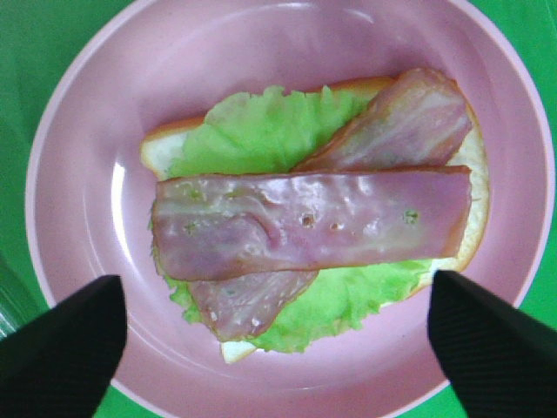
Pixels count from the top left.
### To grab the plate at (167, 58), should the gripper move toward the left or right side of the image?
left

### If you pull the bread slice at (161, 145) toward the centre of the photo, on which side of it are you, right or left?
right

